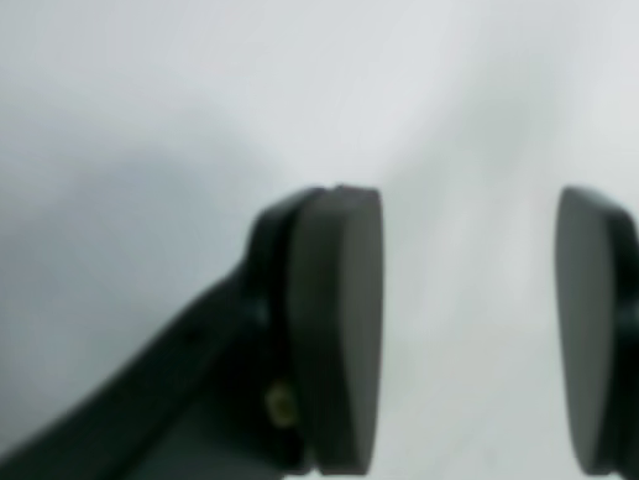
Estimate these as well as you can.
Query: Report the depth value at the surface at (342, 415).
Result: about 3.7 inches
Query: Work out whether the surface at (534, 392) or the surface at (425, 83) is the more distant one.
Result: the surface at (425, 83)
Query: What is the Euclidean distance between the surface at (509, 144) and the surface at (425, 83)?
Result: about 1.5 inches
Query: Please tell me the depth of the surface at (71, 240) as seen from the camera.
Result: about 9.4 inches
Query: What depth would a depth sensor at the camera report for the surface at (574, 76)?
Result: about 10.2 inches
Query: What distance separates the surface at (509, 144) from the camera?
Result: about 9.9 inches
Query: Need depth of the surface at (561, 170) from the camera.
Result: about 9.7 inches
